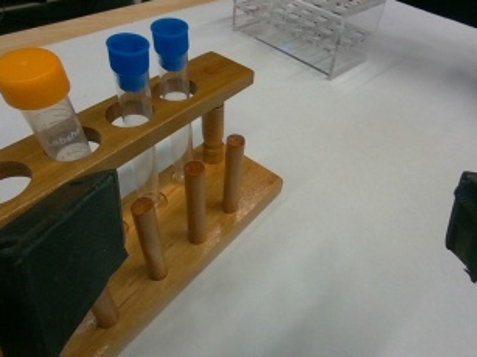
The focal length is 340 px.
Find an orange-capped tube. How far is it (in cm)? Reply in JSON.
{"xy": [27, 73], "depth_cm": 10.6}
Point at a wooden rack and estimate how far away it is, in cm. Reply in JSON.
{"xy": [219, 76], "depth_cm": 19.0}
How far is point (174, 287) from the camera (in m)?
0.18
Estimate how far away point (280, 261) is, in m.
0.21
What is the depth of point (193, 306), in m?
0.18
